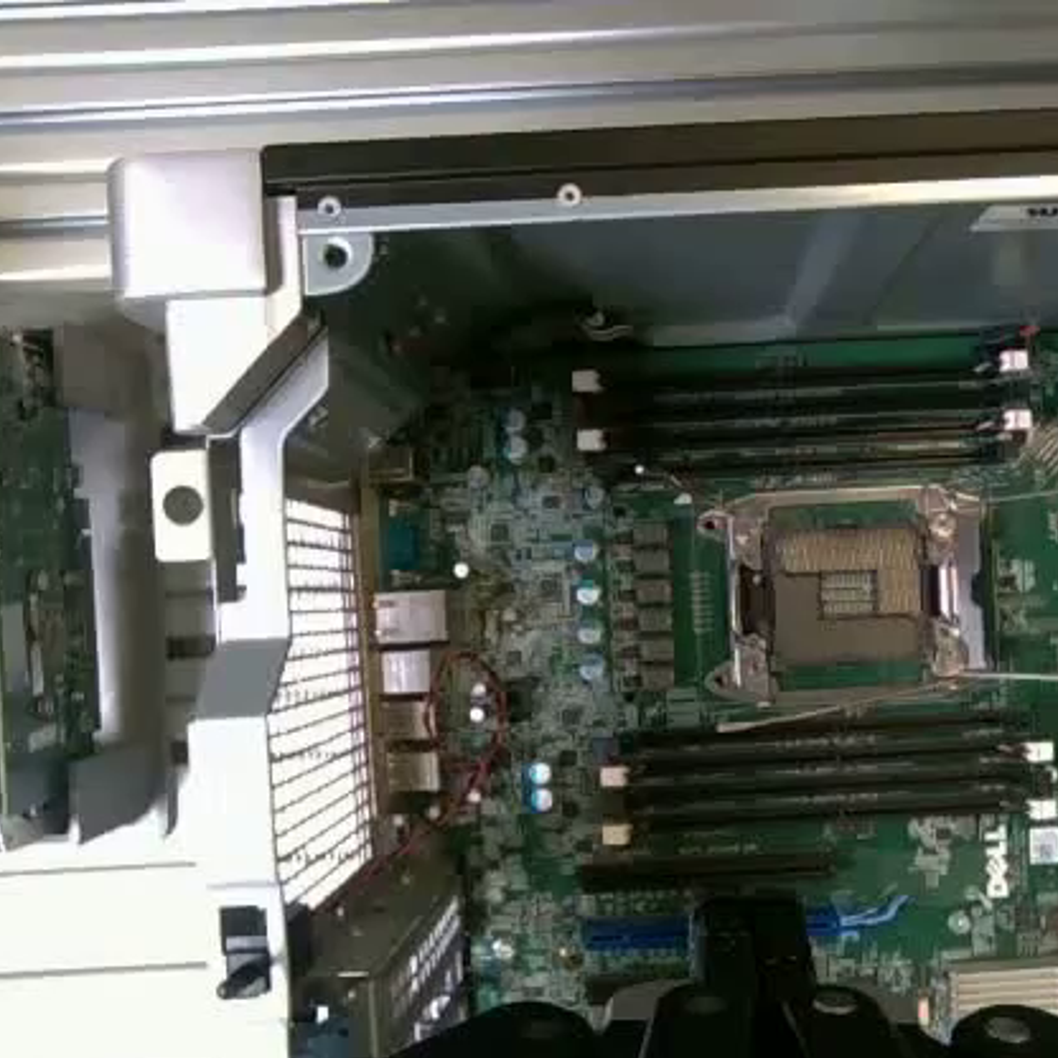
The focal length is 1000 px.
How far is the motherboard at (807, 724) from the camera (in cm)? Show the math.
Physical size ≈ 21.4 cm
Edges: (795, 343), (814, 945)
Apparent size = √((814 - 795)² + (945 - 343)²) = 602 px
Distance = focal length × physical size / apparent size = 1000 × 21.4 / 602 = 35.5 cm
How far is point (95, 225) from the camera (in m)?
0.376
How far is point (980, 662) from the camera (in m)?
0.348
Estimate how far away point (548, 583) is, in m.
0.358
